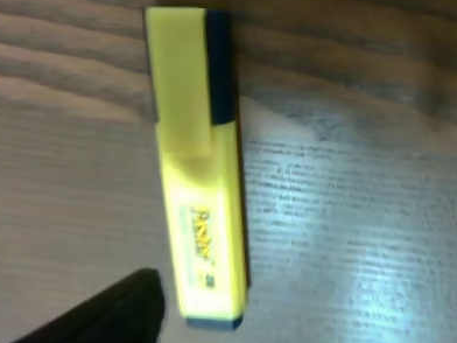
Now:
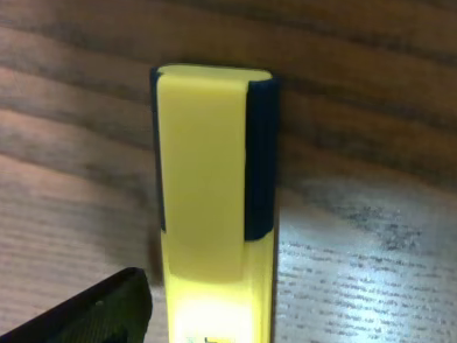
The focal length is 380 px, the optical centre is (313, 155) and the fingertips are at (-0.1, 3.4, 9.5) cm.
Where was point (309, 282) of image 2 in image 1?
[269, 172]
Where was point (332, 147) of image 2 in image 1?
[271, 62]
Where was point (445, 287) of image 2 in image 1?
[367, 169]
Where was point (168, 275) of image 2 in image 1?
[162, 155]
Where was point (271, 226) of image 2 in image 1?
[232, 119]
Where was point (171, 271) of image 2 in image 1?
[164, 151]
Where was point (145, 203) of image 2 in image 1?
[146, 115]
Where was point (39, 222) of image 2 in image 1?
[71, 137]
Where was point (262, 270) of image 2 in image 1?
[227, 149]
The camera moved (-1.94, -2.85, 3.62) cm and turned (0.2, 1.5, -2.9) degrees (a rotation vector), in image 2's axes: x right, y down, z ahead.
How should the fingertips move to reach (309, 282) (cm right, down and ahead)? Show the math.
In image 1: (269, 172)
Lens distortion: small
With the camera's turn undone = (269, 172) rotated by (-0.2, -1.5, 2.9) degrees = (258, 171)
Parallax in y = 171 - 282 = -111 px
Pixels from centre = 171 - 155 = 16 px
Depth = (focal length * move down - pixels from centre * move ahead) / parallax = (380 * (-2.85) - 16 * 3.62) / (-111) = (-1083 - 57.92) / (-111) = -1140.92 / (-111) = 10.3 cm
Right of the camera = (x - centre x) * depth / focal length = (309 - 313) * 10.3 / 380 = -0.1 cm
Down from the camera = (y - centre y) * depth / focal length = (282 - 155) * 10.3 / 380 = 3.4 cm
Offset = (right, down, depth) - fingertips = (-0.1, 3.4, 10.3) - (-0.1, 3.4, 9.5) = (0.0, 0.0, 0.8) cm
Is that point where the fingertips would close? maybe
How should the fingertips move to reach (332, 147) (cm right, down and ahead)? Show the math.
In image 1: (271, 62)
Lens distortion: small
With the camera's turn undone = (271, 62) rotated by (-0.2, -1.5, 2.9) degrees = (266, 61)
Parallax in y = 61 - 147 = -86 px
Pixels from centre = 61 - 155 = -94 px
Depth = (focal length * move down - pixels from centre * move ahead) / parallax = (380 * (-2.85) - (-94) * 3.62) / (-86) = (-1083 - (-340.28)) / (-86) = -742.72 / (-86) = 8.6 cm
Right of the camera = (x - centre x) * depth / focal length = (332 - 313) * 8.6 / 380 = 0.4 cm
Down from the camera = (y - centre y) * depth / focal length = (147 - 155) * 8.6 / 380 = -0.2 cm
Offset = (right, down, depth) - fingertips = (0.4, -0.2, 8.6) - (-0.1, 3.4, 9.5) = (0.5, -3.6, -0.9) cm
Is that point where the fingertips would close? no
